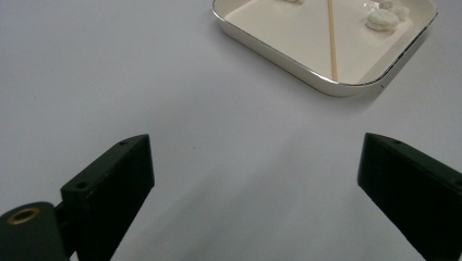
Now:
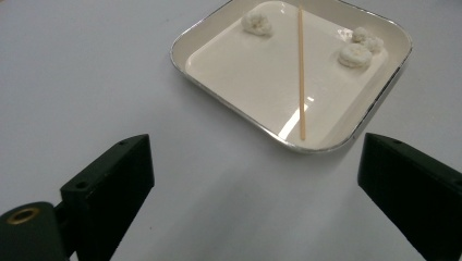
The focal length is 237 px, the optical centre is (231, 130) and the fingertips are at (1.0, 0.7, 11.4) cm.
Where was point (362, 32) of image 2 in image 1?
[389, 0]
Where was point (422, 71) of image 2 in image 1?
[445, 37]
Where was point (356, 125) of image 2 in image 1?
[383, 72]
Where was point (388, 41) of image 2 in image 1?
[413, 10]
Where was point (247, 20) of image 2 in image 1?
out of view
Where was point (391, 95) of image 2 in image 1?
[417, 54]
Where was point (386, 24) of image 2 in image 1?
out of view
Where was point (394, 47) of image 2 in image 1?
[419, 16]
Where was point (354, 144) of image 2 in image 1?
[381, 94]
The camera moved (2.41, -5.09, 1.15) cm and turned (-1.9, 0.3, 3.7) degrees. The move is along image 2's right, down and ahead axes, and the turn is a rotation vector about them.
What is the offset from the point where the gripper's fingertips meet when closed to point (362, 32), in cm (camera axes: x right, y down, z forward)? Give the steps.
In image 1: (389, 0)
Lens distortion: small
Corrected for the turn = (389, 0) rotated by (1.9, -0.3, -3.7) degrees = (381, -20)
Shift in y = -20 - 32 = -52 px
Pixels from centre = -20 - 130 = -150 px
Depth = (focal length × move down - pixels from centre × move ahead) / shift = (237 × (-5.09) - (-150) × 1.15) / (-52) = (-1206.33 - (-172.5)) / (-52) = -1033.83 / (-52) = 19.9 cm
Right of the camera ≈ 11.1 cm
Down from the camera ≈ -8.4 cm
From the fingertips = (right, down, depth) - fingertips = (11.1, -8.4, 19.9) - (1.0, 0.7, 11.4) = (10.1, -9.1, 8.5) cm
Between the fingers? no
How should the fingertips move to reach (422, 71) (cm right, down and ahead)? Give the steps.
In image 1: (445, 37)
Lens distortion: small
Corrected for the turn = (445, 37) rotated by (1.9, -0.3, -3.7) degrees = (439, 14)
Shift in y = 14 - 71 = -57 px
Pixels from centre = 14 - 130 = -116 px
Depth = (focal length × move down - pixels from centre × move ahead) / shift = (237 × (-5.09) - (-116) × 1.15) / (-57) = (-1206.33 - (-133.4)) / (-57) = -1072.93 / (-57) = 18.8 cm
Right of the camera ≈ 15.3 cm
Down from the camera ≈ -4.8 cm
From the fingertips = (right, down, depth) - fingertips = (15.3, -4.8, 18.8) - (1.0, 0.7, 11.4) = (14.3, -5.5, 7.4) cm
Between the fingers? no
